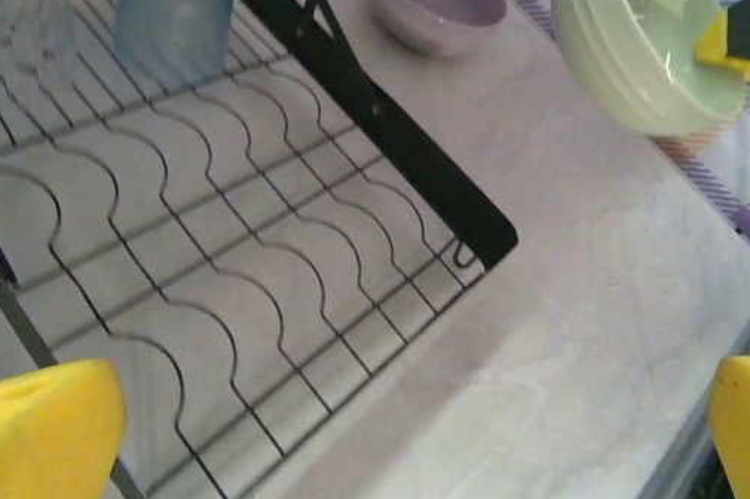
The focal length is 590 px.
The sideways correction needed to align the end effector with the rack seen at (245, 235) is 11.2 centimeters left.
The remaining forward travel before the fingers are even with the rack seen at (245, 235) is 27.0 centimeters.
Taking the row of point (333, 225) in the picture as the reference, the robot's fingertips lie below it.
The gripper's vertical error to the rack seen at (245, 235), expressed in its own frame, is 14.2 centimeters down.
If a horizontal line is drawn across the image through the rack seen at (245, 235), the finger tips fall below it.
